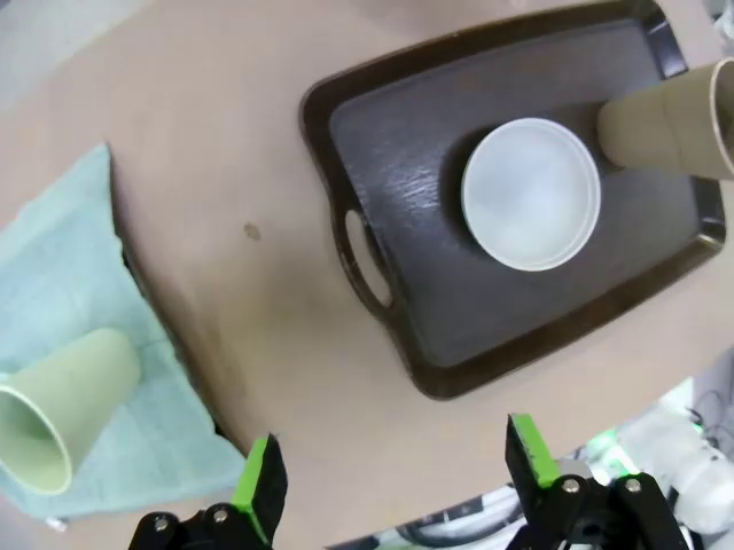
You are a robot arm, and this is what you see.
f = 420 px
The spot at [485, 360] vs the spot at [361, 56], which is nearer the lens? Answer: spot at [361, 56]
Estimate the camera's range to the spot at [24, 437]. I need it in mm. Digits only. Answer: 210
Looking at this photo, would you say the spot at [106, 378] is nearer to the camera than the spot at [159, 187]? Answer: Yes.
does the spot at [414, 480] exceed 230 millimetres in distance from the camera Answer: Yes.
What's the distance to the spot at [106, 177] from the camera position? I need it in mm. Digits only. Answer: 290
what is distance between the spot at [106, 177] and the spot at [159, 187]
I need it in mm. Digits only. Answer: 49
how far away is the spot at [24, 437] from the spot at [106, 378]
I need it in mm. Digits only. Answer: 82
